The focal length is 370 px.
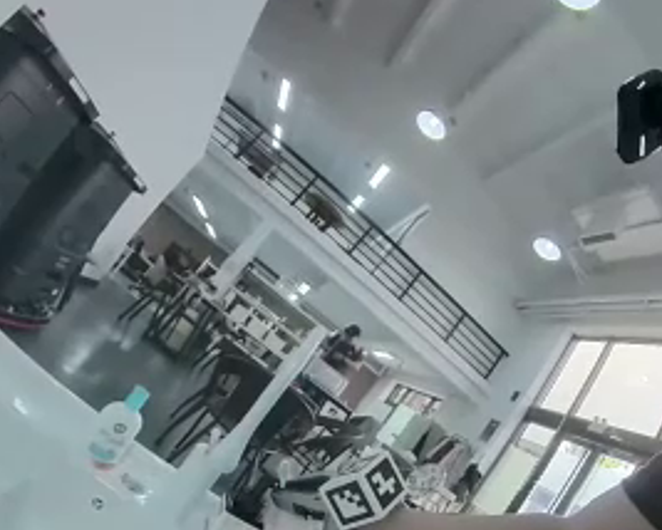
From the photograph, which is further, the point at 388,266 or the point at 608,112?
the point at 388,266

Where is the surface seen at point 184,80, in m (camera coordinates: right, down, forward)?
(-1.141, -1.471, 2.890)

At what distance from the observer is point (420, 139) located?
20.856 ft

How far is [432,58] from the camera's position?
562.8 cm

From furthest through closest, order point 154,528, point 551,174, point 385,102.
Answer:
point 385,102 > point 551,174 > point 154,528

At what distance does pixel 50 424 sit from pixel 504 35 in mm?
6067

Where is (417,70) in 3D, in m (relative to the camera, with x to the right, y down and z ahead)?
(1.312, -3.192, 5.917)

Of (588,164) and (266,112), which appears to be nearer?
(588,164)

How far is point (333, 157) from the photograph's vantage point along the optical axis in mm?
6624

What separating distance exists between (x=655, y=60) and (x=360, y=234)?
4.828 meters

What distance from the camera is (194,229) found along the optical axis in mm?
6305

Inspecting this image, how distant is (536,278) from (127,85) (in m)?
6.732

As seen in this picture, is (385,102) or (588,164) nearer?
(588,164)

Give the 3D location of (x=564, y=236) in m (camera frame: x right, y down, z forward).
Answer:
(3.624, -0.595, 5.365)

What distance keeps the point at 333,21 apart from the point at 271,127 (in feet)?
6.658

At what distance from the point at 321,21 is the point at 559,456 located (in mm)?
7599

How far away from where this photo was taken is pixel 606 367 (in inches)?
176.76

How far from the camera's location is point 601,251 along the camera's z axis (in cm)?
490.8

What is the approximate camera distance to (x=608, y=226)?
4611 mm

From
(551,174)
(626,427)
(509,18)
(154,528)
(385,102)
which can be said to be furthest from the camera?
(385,102)

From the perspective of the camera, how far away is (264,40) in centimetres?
610.3

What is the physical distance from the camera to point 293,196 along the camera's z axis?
252.11 inches

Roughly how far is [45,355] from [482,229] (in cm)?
650.8
